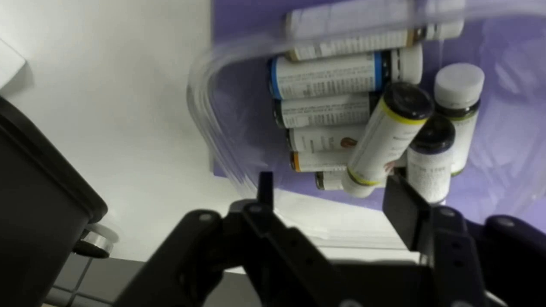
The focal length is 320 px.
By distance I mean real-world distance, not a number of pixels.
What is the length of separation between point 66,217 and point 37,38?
0.809 ft

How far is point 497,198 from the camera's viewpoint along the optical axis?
0.867ft

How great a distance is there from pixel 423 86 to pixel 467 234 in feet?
0.340

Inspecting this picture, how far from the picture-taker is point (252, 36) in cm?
17.7

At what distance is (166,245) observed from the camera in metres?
0.100

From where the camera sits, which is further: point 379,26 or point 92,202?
point 92,202

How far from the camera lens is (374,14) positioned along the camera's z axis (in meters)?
0.141

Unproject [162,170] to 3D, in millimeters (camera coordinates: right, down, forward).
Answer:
(-111, 17, 317)

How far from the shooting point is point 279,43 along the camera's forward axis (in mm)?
165

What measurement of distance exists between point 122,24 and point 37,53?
78 millimetres

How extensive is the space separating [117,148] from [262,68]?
7.14 inches

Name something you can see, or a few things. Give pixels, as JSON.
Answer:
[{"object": "clear bowl", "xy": [201, 97]}]

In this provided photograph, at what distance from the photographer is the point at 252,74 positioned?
198mm

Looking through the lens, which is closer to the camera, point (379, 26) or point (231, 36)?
point (379, 26)

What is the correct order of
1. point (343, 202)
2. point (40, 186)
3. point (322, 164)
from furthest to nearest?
point (40, 186) > point (343, 202) > point (322, 164)

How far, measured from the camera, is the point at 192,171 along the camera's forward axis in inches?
12.17

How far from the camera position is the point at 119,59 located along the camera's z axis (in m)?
0.209

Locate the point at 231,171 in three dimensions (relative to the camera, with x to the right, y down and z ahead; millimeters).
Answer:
(-39, 17, 297)
